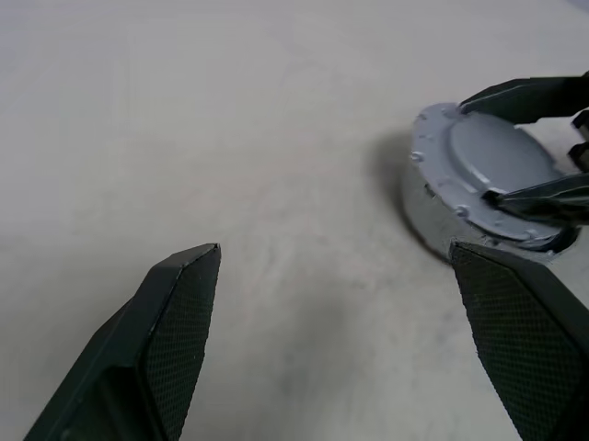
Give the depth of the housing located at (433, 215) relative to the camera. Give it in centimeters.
16.7 cm

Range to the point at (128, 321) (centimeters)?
6.2 cm

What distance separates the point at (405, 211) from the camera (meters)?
0.190 m

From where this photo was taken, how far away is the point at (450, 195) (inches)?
6.3 in

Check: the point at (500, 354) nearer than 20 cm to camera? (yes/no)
Yes

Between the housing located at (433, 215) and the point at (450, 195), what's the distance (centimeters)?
1.2 cm

